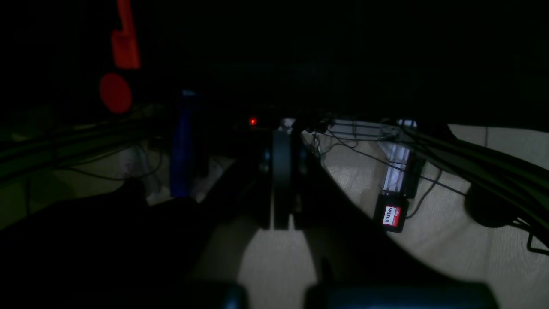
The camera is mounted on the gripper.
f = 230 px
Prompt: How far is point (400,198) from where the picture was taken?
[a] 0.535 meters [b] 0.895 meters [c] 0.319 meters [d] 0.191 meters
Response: b

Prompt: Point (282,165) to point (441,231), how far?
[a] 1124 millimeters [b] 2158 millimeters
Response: a

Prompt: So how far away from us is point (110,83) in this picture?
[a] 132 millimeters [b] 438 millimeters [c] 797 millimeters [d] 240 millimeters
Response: a

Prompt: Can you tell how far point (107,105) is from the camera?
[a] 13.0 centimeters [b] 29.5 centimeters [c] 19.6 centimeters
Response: a

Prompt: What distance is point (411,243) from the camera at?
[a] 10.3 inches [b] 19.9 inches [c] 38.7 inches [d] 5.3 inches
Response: c

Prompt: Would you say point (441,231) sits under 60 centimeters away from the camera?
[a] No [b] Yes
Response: a

